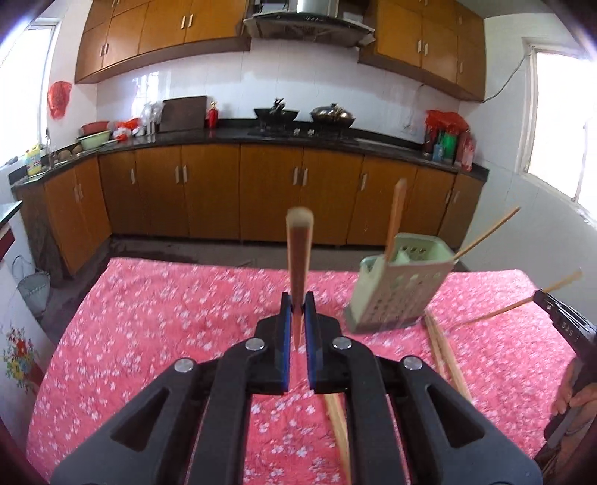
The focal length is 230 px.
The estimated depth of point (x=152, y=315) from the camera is 29 centimeters.
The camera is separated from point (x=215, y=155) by 124 centimeters.
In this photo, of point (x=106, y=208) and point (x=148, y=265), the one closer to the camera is point (x=148, y=265).
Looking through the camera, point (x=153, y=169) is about 124 centimeters away.
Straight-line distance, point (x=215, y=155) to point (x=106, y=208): 107 centimeters.
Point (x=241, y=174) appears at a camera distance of 132 centimeters.
